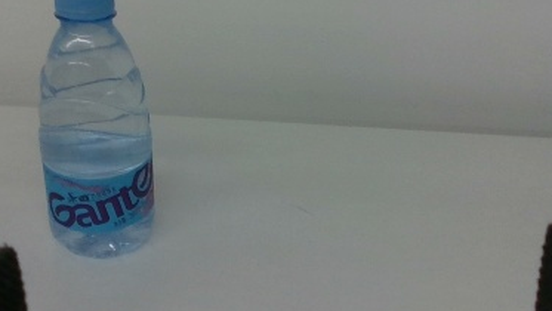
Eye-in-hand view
Q: Relative to the camera, is the point at (438,205) nearer than the point at (373,131)? Format: JSON
A: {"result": true}
Q: Can you tell how far the point at (412,162) is from the camera in centimetres? Format: JSON
A: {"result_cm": 56.8}
Q: depth from camera for the point at (117,243)
Give it in centimetres. Format: JSON
A: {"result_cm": 42.2}
Q: What is the distance between the camera and the point at (304,31) in centimetres? Format: JSON
A: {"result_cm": 61.8}
Q: Guess how far the point at (30,291) is from the lens. Give it in centimetres. Format: JSON
A: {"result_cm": 39.1}
Q: How much distance separates the camera from the point at (484,151) in centimetres? Format: JSON
A: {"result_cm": 59.2}
Q: Determine the distance from the point at (484,151) to the point at (117,243). Give it in centimetres. Format: JSON
A: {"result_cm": 33.4}
